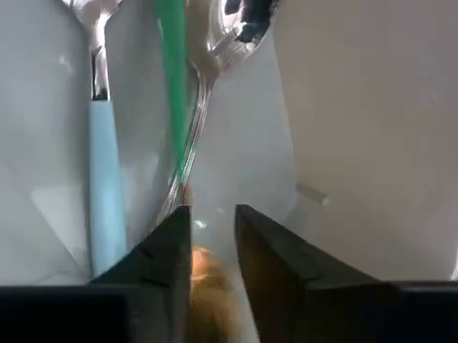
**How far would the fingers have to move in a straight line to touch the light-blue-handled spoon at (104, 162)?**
The gap between the jaw tips and the light-blue-handled spoon at (104, 162) is about 5.2 cm.

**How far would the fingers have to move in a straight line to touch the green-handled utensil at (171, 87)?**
The gap between the jaw tips and the green-handled utensil at (171, 87) is about 6.1 cm.

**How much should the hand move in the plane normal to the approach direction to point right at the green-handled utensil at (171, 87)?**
The alignment correction needed for the green-handled utensil at (171, 87) in the gripper frame is 1.9 cm to the left and 4.3 cm up.

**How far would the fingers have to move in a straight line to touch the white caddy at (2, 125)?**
The gap between the jaw tips and the white caddy at (2, 125) is about 8.5 cm.

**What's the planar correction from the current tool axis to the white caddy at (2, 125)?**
The alignment correction needed for the white caddy at (2, 125) in the gripper frame is 7.7 cm to the left and 3.2 cm up.

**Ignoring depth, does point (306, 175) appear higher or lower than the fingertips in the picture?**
Point (306, 175) is higher in the picture.

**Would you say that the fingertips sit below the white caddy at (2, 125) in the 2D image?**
Yes.

